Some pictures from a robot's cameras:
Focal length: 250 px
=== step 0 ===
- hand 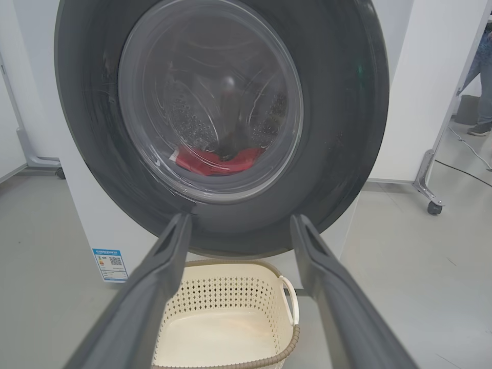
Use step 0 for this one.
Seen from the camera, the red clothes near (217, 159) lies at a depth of 0.513m.
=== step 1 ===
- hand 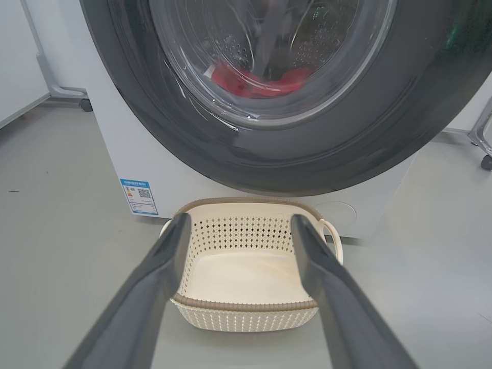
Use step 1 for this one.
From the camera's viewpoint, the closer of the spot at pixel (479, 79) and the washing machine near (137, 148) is the spot at pixel (479, 79).
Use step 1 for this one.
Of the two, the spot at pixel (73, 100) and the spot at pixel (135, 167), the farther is the spot at pixel (73, 100).
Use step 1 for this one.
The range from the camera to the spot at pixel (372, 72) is 0.341m.
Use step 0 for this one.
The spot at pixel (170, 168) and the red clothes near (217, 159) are 0.094m apart.
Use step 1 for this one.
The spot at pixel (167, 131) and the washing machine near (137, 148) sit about 0.120m from each other.
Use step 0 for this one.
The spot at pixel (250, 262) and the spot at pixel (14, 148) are 1.202m apart.
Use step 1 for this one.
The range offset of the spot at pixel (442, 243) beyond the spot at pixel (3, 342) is 0.230m.
